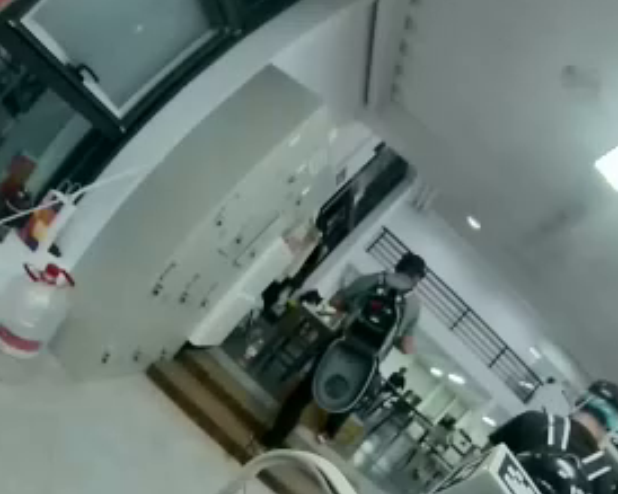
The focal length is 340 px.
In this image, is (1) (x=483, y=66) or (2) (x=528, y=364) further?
(2) (x=528, y=364)

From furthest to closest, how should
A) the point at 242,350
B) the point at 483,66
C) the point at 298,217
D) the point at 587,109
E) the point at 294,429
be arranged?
the point at 242,350, the point at 298,217, the point at 294,429, the point at 483,66, the point at 587,109

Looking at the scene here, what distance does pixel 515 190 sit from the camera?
2496mm

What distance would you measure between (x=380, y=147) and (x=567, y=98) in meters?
2.813

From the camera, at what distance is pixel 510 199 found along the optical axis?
2.605 meters

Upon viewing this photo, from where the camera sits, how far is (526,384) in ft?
15.711

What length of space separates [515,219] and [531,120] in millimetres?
1063

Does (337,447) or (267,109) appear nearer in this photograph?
(267,109)

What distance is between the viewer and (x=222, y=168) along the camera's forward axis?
1706mm

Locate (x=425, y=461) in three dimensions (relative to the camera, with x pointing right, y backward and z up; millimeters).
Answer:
(1720, -4194, -3165)

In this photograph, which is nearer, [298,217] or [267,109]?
[267,109]

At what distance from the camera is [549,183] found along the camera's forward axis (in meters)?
2.130

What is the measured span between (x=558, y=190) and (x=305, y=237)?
2.255 meters

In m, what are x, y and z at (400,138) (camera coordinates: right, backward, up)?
(0.785, -3.056, 0.993)

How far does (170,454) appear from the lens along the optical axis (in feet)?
4.863

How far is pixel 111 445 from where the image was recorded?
1272 millimetres

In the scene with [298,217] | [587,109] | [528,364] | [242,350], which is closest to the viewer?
[587,109]

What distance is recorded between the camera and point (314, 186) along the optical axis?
2394 millimetres

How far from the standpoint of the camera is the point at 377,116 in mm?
3129

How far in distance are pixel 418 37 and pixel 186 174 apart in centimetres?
180.8

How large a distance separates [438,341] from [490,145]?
383.1cm

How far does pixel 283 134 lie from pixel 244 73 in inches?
18.25

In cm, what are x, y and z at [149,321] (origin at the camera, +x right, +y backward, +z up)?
(-86.3, -175.8, -36.2)
